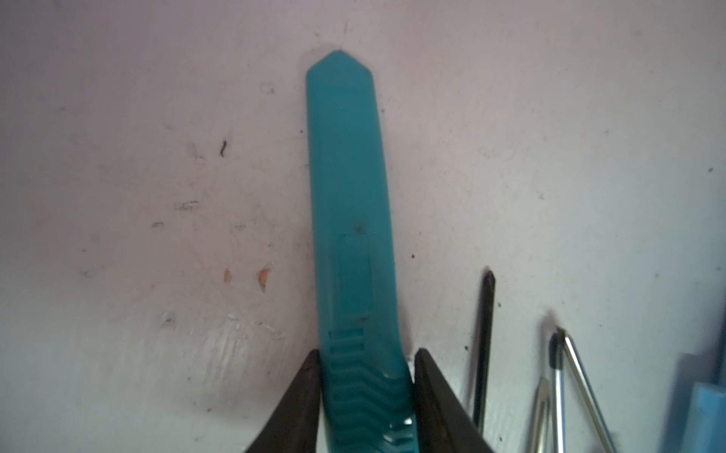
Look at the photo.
Question: Looking at this photo, what's the depth of the spot at [142, 94], in mm? Leave out the unit.
Answer: 84

Question: Looking at this photo, is the spot at [184, 19] or the spot at [551, 165] farther from where the picture was taken?
Answer: spot at [551, 165]

Question: Would the spot at [223, 269] be farther from the viewpoint than the spot at [305, 408]?
Answer: Yes

